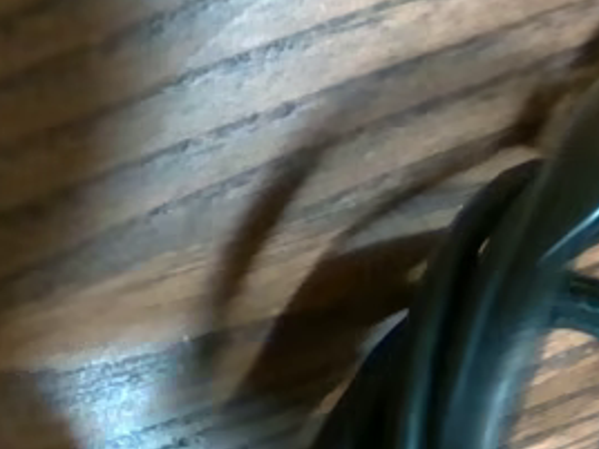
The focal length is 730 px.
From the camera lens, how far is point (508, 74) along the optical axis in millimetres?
98

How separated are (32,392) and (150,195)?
2.8 centimetres

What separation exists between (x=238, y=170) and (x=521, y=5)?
0.140ft

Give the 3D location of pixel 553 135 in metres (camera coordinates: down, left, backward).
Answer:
(-0.013, -0.036, -0.104)

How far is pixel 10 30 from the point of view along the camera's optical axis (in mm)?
74

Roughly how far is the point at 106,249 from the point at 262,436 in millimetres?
37

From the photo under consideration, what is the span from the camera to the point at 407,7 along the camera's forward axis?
89 millimetres

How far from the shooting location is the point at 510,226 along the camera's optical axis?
87 mm

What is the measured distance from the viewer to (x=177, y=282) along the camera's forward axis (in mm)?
90

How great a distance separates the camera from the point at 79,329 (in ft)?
0.286

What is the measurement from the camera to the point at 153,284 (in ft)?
0.291

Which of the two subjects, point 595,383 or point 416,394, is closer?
point 416,394

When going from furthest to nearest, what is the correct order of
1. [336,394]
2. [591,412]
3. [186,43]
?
[591,412]
[336,394]
[186,43]

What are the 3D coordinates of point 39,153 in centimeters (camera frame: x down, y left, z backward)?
(-0.8, 2.8, -7.9)

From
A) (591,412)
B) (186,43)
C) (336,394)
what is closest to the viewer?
(186,43)

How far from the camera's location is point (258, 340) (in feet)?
0.318

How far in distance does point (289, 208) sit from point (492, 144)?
30 mm

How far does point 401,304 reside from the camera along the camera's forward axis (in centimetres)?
10.4

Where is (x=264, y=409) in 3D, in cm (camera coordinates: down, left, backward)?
(2.6, 0.5, -10.1)

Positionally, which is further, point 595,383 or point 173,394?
point 595,383

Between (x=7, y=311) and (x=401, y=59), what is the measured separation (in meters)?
0.056

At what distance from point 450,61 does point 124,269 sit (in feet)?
0.159
